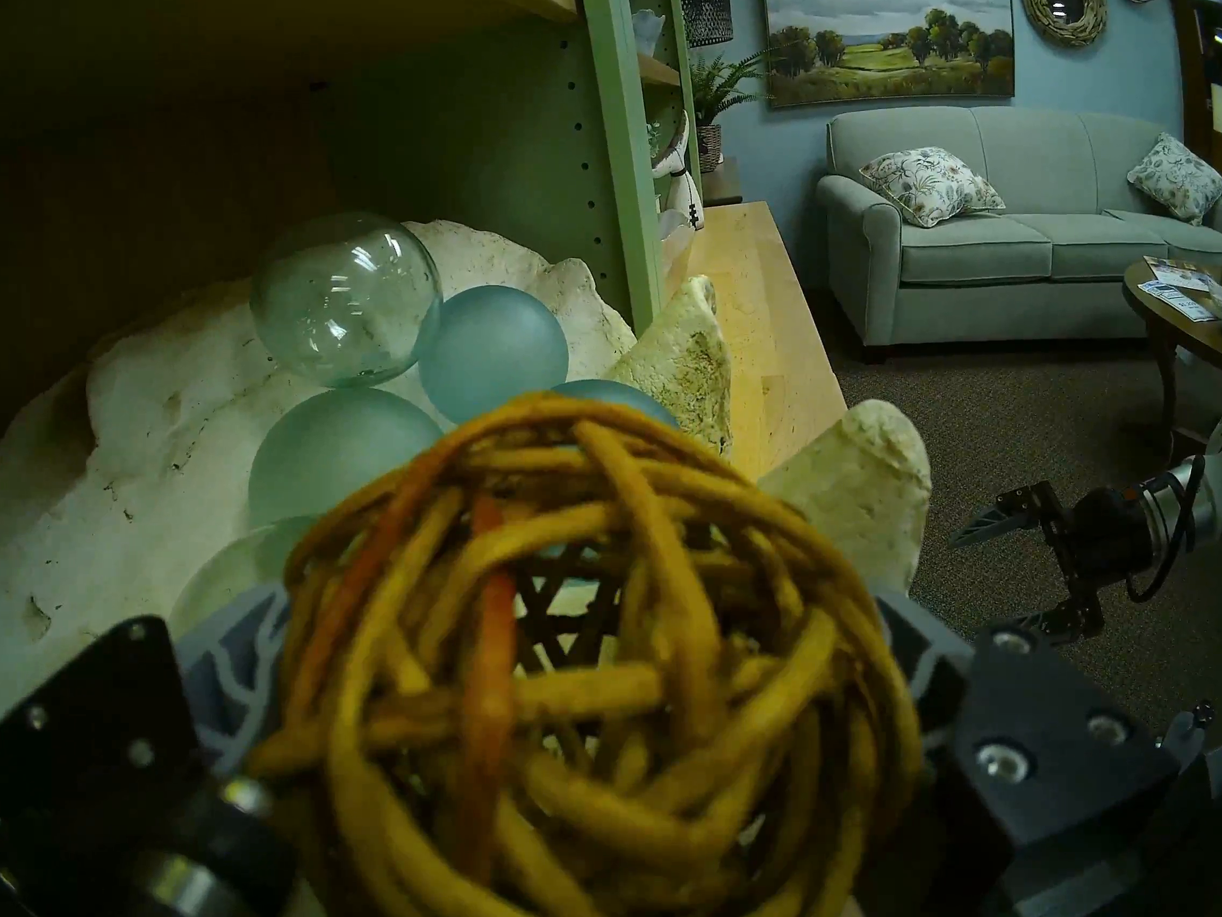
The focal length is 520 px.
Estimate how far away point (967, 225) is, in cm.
177.0
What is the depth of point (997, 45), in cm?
193.3
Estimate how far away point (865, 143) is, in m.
2.124
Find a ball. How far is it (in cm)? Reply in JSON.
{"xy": [497, 348], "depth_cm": 30.0}
